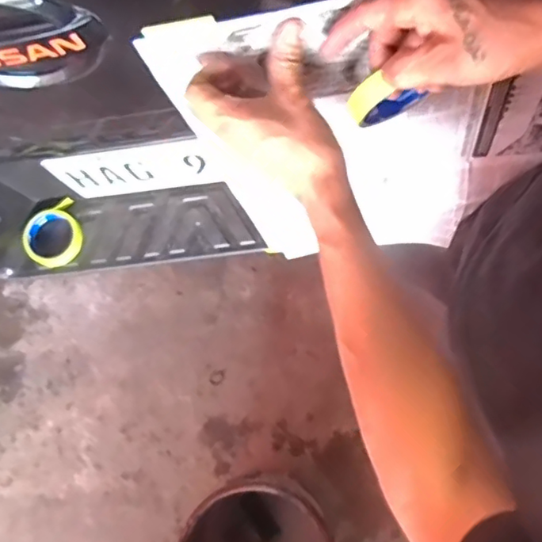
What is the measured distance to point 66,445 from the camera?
1.401m

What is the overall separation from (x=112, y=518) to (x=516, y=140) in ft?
4.057

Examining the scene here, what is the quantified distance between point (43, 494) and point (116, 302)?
498mm

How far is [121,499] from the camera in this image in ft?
4.421

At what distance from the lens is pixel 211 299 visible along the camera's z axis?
1411 millimetres

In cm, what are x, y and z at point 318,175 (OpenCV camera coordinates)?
(3.6, -7.2, 41.6)

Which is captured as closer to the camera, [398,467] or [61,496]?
[398,467]

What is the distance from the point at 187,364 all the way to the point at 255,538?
442 mm

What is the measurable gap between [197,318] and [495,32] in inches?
45.40

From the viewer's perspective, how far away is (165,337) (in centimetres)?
141.8

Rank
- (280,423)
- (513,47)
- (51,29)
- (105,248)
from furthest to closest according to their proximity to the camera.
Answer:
(280,423)
(105,248)
(51,29)
(513,47)

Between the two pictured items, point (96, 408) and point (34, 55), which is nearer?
point (34, 55)

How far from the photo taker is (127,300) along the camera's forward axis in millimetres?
1441

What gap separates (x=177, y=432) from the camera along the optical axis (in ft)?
4.567

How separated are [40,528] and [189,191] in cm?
99.0

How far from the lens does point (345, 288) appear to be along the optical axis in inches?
15.98

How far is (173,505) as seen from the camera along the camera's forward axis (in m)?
1.332

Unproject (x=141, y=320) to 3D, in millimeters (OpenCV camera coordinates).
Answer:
(-333, 127, 1430)

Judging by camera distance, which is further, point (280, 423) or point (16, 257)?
point (280, 423)

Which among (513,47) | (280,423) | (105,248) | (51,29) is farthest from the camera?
(280,423)

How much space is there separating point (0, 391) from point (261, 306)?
0.712 meters

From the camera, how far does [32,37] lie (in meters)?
0.396

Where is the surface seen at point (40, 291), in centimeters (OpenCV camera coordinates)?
(-60.2, 5.5, 146.3)
